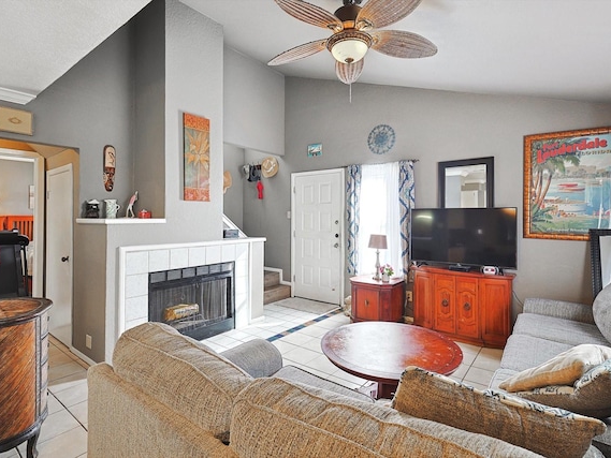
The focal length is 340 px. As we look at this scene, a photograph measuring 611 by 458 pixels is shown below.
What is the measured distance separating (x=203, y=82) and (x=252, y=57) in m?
1.40

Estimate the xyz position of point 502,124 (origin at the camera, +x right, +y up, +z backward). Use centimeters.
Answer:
(217, 115, -368)

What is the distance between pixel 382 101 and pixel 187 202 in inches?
114

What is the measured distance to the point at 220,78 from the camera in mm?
3999

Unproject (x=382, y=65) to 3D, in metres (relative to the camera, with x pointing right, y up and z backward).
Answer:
(0.85, 1.79, -3.68)

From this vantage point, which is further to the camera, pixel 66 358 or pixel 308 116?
pixel 308 116

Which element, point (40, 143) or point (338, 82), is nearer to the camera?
point (40, 143)

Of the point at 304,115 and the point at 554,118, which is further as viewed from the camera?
the point at 304,115

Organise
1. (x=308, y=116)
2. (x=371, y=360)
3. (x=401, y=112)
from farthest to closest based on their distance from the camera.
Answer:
(x=308, y=116), (x=401, y=112), (x=371, y=360)

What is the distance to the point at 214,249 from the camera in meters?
3.88

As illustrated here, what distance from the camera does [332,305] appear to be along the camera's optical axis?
5.23 meters

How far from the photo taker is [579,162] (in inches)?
129

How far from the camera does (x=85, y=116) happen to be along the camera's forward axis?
3356 mm

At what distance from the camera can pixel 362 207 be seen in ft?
15.9

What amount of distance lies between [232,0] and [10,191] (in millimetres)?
6003

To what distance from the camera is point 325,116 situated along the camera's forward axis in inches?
204

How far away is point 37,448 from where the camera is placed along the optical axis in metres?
2.02

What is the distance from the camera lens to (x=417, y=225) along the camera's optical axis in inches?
163

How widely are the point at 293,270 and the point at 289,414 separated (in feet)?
16.4

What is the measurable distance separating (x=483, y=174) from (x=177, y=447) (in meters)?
3.98

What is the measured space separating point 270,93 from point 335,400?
17.1 feet

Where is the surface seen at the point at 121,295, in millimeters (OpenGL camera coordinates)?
(-1663, -603, -3085)

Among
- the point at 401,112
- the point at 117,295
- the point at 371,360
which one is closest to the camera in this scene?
the point at 371,360
